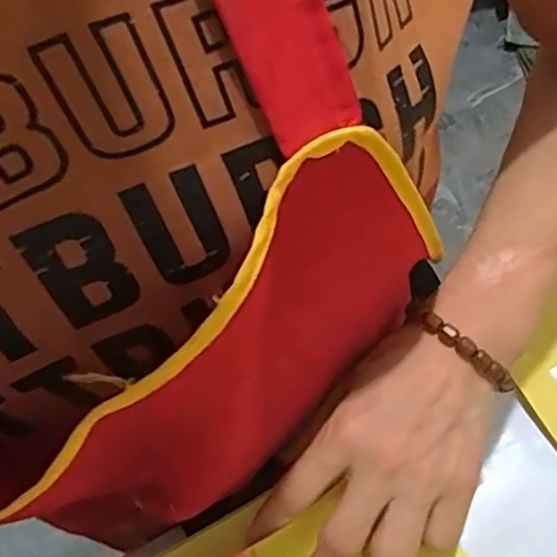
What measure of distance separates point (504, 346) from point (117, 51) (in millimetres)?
205

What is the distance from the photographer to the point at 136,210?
18.1 centimetres

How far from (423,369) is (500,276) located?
2.19 inches

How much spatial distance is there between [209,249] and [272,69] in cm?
5.3

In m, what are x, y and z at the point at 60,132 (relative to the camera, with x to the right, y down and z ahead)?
(-0.049, -0.034, 0.166)

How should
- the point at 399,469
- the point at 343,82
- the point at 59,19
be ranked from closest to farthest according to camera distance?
the point at 59,19
the point at 343,82
the point at 399,469

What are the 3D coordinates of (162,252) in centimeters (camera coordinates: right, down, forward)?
(-3.0, -0.7, 18.8)

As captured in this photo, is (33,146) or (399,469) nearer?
(33,146)

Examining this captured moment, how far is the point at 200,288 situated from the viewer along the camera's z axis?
200 millimetres

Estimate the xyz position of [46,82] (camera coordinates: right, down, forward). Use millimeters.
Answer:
(-50, -43, 160)

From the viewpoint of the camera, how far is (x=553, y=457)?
0.395m

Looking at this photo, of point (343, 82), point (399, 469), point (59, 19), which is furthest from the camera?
point (399, 469)

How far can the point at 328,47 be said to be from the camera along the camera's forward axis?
17.0 cm

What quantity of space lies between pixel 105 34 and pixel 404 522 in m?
0.216

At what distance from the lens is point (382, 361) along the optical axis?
29.2 cm

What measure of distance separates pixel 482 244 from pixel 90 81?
19.5cm

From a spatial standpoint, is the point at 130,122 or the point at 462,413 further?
the point at 462,413

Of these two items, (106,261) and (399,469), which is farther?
(399,469)

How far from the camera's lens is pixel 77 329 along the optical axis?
19.4 cm

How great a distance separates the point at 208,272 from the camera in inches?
7.68

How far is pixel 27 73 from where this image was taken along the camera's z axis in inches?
6.18

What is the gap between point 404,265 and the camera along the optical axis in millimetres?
284

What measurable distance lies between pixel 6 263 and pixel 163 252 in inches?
1.46
